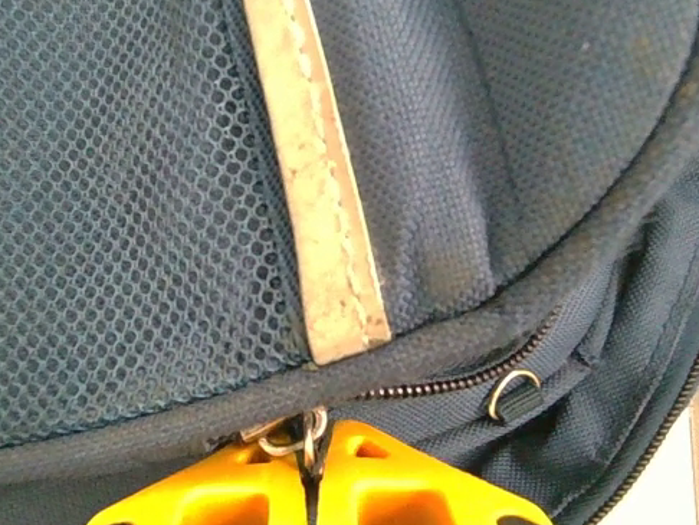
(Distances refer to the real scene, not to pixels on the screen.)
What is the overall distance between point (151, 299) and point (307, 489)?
3.2 centimetres

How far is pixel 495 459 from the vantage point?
12.8 cm

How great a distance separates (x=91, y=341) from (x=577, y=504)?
0.342 feet

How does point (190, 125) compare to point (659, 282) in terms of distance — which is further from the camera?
point (659, 282)

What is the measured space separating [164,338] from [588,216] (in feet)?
0.184

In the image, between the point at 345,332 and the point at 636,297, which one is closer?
the point at 345,332

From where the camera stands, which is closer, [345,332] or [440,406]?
[345,332]

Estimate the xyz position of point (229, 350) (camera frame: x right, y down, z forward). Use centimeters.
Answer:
(-1.6, 1.1, 7.3)

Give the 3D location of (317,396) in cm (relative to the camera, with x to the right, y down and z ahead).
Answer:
(-0.4, 1.7, 7.1)

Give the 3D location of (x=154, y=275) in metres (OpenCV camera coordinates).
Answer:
(-0.027, 0.002, 0.076)

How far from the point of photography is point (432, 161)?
0.073m

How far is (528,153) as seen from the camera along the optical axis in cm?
7.4

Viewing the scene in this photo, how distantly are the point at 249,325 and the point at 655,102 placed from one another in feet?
0.185

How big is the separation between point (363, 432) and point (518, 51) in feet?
0.192

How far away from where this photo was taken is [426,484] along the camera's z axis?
0.238 ft

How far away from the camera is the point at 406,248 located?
0.072 m

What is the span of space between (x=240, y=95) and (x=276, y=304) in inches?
1.12

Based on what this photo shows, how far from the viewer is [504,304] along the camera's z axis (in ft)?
0.234

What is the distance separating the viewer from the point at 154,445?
0.070 m

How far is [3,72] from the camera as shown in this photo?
0.260 ft

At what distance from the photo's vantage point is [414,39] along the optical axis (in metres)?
0.075
